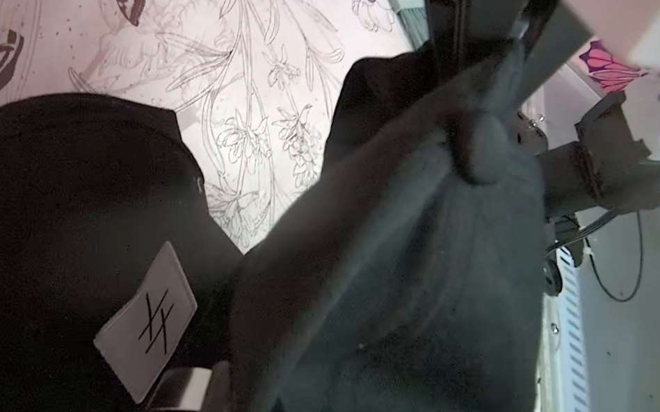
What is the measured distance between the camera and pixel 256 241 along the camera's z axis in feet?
1.058

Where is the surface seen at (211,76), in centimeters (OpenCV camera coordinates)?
(-8.9, -9.0, 33.1)

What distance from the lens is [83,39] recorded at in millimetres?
272

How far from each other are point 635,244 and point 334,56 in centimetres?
48.7

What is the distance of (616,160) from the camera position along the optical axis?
1.492 feet

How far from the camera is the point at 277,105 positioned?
1.202 feet

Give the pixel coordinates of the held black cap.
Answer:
[393,298]

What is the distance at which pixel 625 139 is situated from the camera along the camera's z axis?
1.461 ft

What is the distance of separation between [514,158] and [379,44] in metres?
0.397

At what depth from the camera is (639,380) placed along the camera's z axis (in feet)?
1.921

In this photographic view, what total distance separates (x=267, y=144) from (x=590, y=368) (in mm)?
391

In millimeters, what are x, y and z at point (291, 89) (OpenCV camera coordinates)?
(-34, -92, 381)

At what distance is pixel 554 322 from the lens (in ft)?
1.706

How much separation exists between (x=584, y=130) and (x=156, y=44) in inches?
15.95

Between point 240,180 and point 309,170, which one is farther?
point 309,170

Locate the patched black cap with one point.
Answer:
(3,283)

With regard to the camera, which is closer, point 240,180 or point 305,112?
point 240,180

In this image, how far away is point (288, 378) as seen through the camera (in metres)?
0.089
